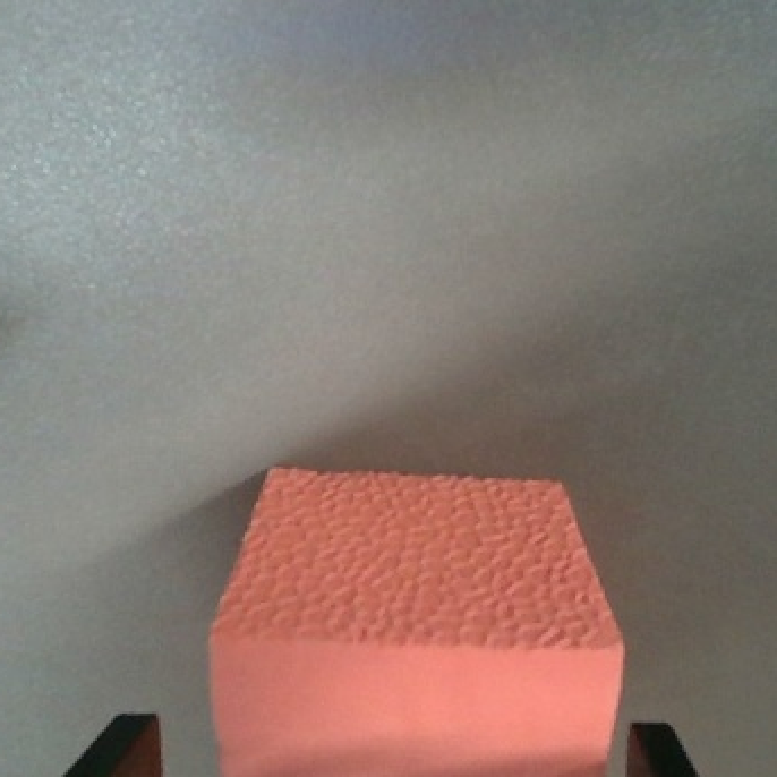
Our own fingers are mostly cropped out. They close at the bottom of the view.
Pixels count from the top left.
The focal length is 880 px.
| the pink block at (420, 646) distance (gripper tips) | 5.2 cm. |
